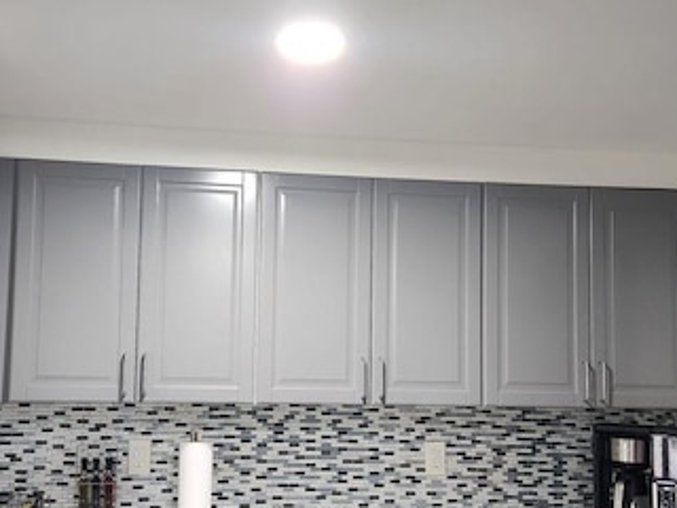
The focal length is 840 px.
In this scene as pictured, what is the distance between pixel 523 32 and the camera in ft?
7.01

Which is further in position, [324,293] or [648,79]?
[324,293]

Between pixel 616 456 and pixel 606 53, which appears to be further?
pixel 616 456

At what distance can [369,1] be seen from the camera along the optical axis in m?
1.92

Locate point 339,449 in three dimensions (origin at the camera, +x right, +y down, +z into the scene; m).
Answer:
(0.00, 0.76, 3.22)

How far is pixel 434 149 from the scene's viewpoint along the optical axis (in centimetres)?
324

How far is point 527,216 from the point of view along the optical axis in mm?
3192

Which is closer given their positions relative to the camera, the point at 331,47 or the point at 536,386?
the point at 331,47

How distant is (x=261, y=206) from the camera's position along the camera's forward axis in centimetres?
297

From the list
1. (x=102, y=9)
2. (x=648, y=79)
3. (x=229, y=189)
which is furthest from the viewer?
(x=229, y=189)

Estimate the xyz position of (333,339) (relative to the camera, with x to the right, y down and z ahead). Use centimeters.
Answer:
(-2, 31, 298)

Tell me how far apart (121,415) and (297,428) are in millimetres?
667

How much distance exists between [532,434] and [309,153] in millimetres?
1430

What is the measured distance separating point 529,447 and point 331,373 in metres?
0.95

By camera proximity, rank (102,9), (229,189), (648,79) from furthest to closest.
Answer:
(229,189) > (648,79) > (102,9)

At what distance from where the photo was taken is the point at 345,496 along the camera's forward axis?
3195mm

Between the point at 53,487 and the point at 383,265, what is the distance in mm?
1441

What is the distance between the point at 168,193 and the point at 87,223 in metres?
0.30

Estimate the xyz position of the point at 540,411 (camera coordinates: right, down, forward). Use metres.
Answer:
(0.80, 0.63, 3.41)

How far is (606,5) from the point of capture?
1.98m

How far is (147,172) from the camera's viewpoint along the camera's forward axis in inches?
114

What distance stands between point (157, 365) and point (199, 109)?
881mm

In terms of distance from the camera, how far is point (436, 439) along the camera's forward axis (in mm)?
3306
